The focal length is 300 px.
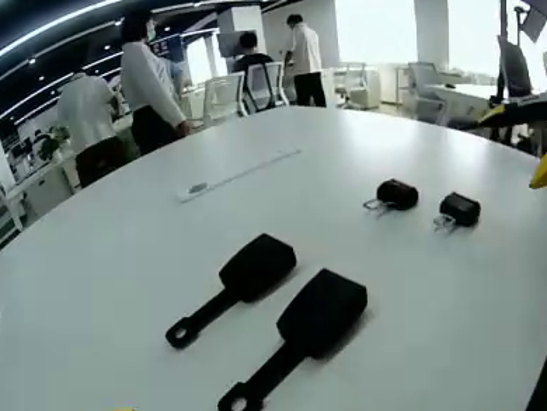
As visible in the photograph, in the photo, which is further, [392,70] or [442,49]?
[392,70]

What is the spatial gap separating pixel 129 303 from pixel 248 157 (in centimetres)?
42.6

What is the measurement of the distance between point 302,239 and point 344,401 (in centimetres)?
21.1

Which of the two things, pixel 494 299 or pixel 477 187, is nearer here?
pixel 494 299

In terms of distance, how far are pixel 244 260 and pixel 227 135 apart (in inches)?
26.19

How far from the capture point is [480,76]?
117.02 inches

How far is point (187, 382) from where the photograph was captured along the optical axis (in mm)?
214

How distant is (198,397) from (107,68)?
5.795m

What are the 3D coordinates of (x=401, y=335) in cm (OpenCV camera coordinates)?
(10.8, 10.7, 21.5)

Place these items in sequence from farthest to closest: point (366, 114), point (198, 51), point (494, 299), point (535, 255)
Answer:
1. point (198, 51)
2. point (366, 114)
3. point (535, 255)
4. point (494, 299)

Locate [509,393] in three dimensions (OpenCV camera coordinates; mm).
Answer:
(183, 134, 139)

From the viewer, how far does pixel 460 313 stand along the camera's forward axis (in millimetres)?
220

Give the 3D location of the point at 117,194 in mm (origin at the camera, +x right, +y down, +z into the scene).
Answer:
(-388, -47, 671)

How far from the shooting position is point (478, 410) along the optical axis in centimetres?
13.8

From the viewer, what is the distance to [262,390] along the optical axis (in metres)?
0.196

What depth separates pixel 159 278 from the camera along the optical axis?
0.346 metres

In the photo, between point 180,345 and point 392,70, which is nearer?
point 180,345

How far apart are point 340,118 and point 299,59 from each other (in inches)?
102.84

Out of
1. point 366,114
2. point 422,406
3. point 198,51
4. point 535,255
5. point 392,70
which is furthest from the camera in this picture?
point 198,51

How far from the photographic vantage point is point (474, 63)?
2.990m

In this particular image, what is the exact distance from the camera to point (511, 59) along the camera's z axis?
673mm

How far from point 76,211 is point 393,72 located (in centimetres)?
445.3

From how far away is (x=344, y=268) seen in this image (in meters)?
0.302
